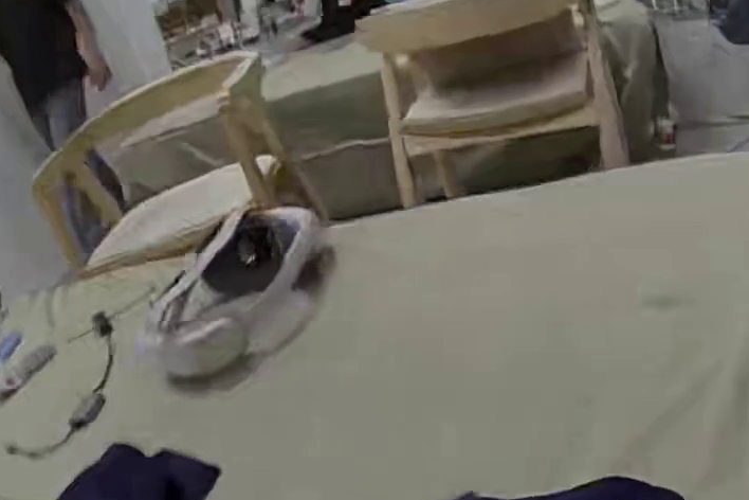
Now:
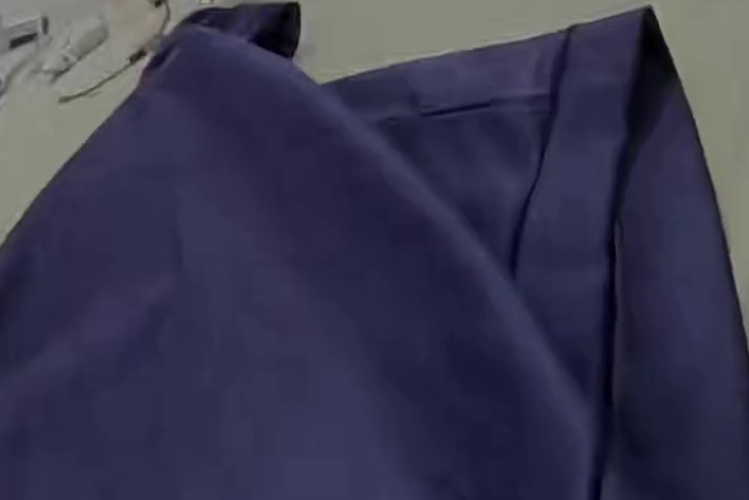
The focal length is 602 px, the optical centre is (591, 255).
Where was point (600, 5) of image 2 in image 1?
[562, 499]
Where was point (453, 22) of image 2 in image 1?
out of view
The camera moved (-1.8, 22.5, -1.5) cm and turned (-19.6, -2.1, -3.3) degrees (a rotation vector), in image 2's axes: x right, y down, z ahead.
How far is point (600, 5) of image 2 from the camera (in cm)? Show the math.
In image 1: (562, 499)
Lens distortion: too large to triangulate
Depth ≈ 45.6 cm
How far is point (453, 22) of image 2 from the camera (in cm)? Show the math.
In image 1: out of view, so can't triangulate
Depth ≈ 47.5 cm
